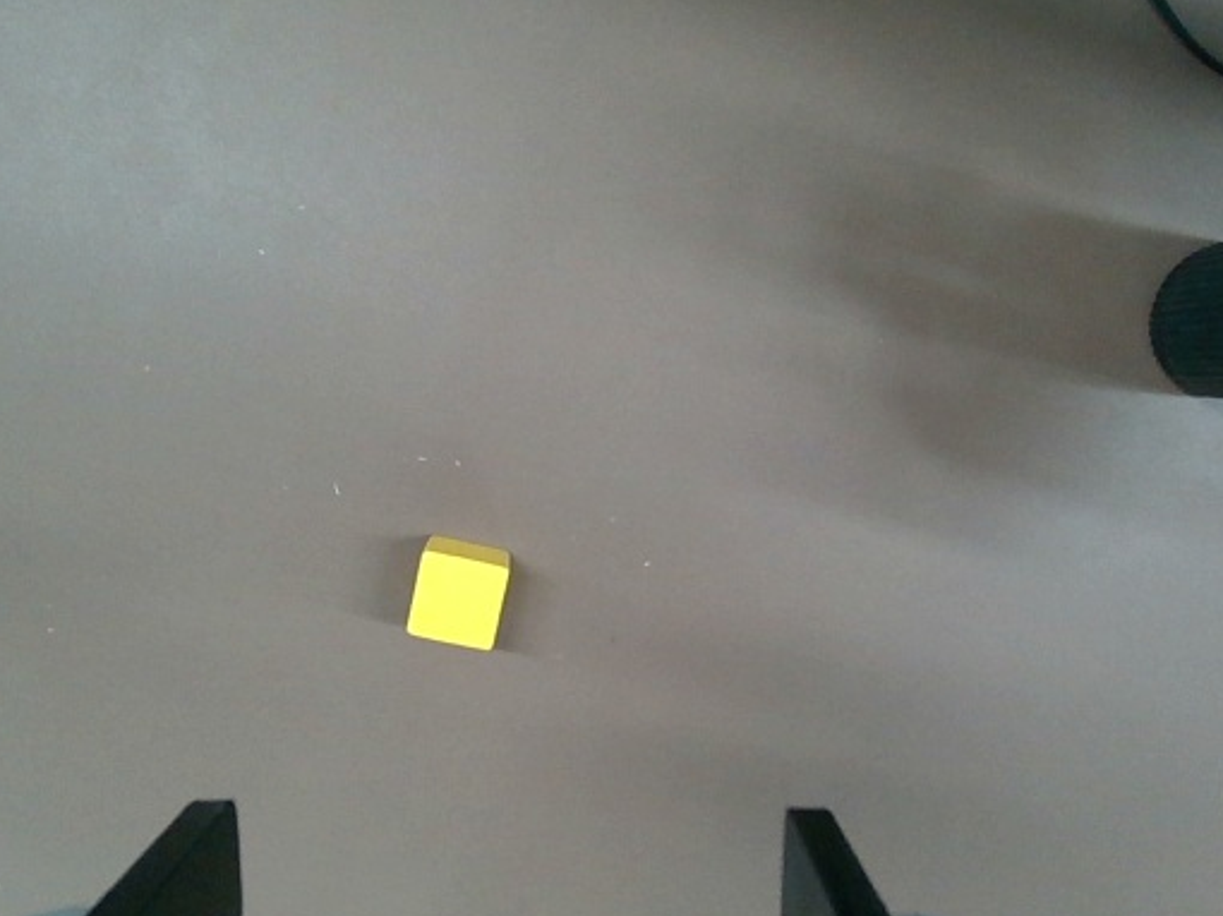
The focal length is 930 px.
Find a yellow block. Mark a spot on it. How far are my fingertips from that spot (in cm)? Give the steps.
Where the fingertips would meet: pixel (520, 830), depth ≈ 16.4 cm
Yellow block: pixel (461, 583), depth ≈ 52.0 cm
Ahead = object depth - fingertip depth = 52.0 - 16.4 = 35.6 cm
Right of the fingertips ≈ -5.6 cm
Down from the fingertips ≈ -0.9 cm
Distance = sqrt(ahead^2 + right^2 + down^2) = sqrt(35.6^2 + (-5.6)^2 + (-0.9)^2) = 36.0 cm
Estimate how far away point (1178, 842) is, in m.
0.622
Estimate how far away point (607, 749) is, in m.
0.588
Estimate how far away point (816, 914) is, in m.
0.127
